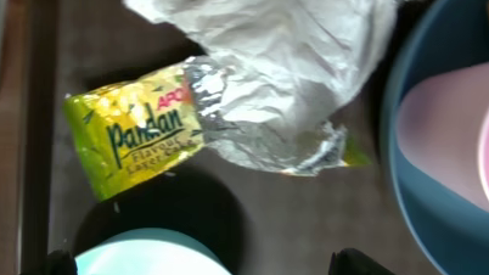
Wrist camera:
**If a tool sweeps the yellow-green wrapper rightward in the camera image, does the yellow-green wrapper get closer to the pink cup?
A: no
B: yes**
B: yes

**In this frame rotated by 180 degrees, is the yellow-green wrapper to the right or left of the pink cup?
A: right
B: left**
A: right

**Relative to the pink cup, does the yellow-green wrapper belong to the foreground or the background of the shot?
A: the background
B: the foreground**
A: the background

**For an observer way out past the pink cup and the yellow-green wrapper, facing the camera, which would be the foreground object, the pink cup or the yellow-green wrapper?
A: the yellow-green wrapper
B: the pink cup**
A: the yellow-green wrapper

